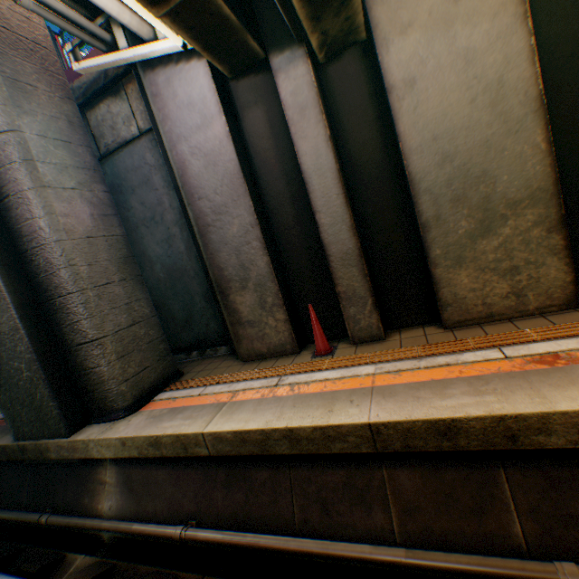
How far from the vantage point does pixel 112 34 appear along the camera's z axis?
4.75m

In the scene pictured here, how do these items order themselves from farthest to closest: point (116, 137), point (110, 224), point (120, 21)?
point (116, 137) > point (110, 224) > point (120, 21)

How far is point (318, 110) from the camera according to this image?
4008 mm

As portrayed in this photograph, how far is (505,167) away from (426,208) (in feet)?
3.11

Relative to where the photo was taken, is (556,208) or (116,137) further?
(116,137)

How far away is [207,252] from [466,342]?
417 cm

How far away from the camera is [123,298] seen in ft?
16.5

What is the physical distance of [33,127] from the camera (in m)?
4.33

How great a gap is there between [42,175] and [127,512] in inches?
196

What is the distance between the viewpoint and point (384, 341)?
4.40 metres

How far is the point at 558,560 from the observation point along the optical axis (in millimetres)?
2115

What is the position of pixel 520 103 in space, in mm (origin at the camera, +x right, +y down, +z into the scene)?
(2659, -2139, 3330)

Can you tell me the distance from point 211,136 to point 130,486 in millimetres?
5309

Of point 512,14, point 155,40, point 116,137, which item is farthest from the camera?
point 116,137

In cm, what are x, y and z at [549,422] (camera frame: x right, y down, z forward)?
(203, 104, 226)

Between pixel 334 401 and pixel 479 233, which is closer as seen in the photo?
pixel 334 401

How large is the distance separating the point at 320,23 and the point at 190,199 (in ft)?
9.99

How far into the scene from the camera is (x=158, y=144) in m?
5.50

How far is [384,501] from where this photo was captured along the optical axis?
2754 mm

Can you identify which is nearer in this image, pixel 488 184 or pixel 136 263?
pixel 488 184

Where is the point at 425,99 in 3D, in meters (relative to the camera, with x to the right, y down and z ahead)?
(1.70, -2.36, 3.61)

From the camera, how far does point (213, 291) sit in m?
5.87

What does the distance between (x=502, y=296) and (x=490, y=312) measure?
26cm
